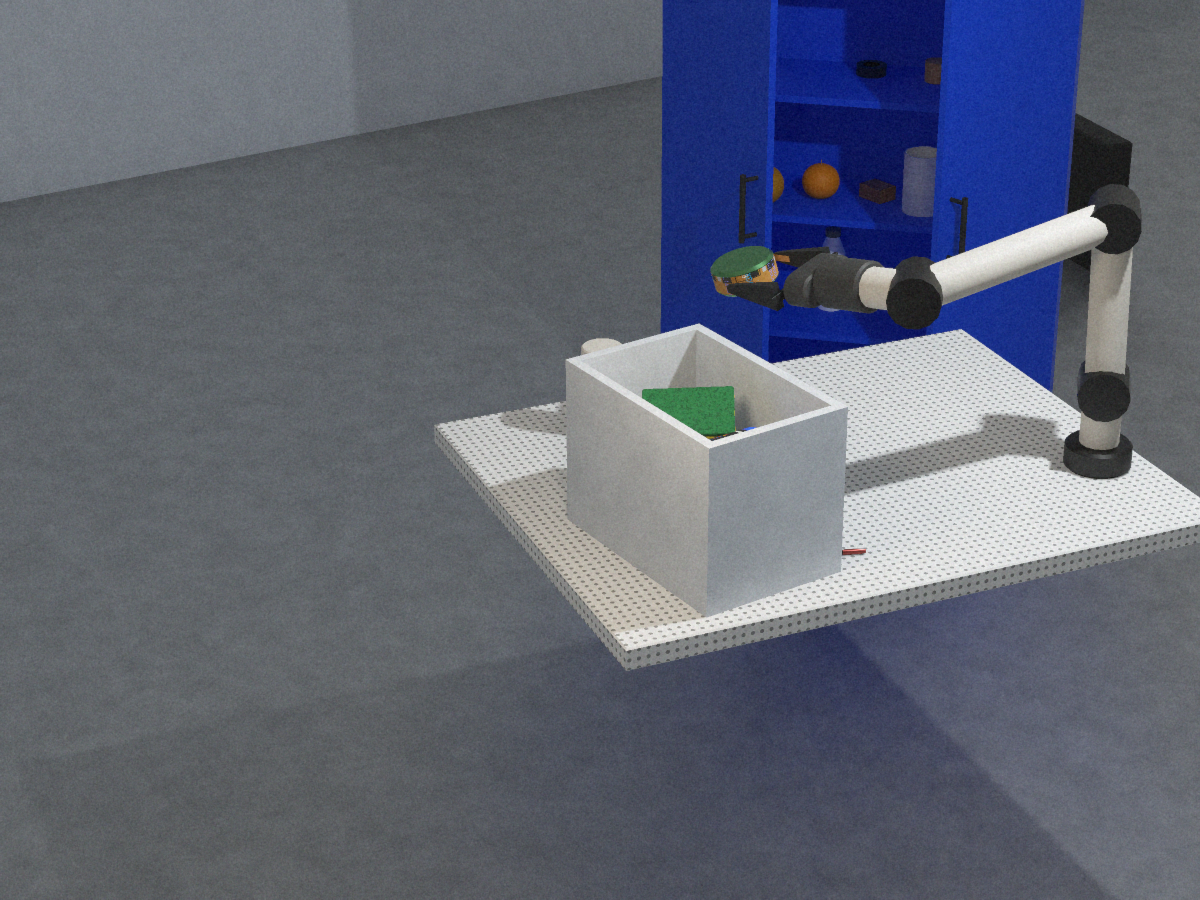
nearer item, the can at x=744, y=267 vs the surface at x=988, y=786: the can at x=744, y=267
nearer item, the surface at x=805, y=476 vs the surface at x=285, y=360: the surface at x=805, y=476
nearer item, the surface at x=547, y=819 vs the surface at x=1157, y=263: the surface at x=547, y=819
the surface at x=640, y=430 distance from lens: 2.93 meters
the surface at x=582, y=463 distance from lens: 3.07 meters
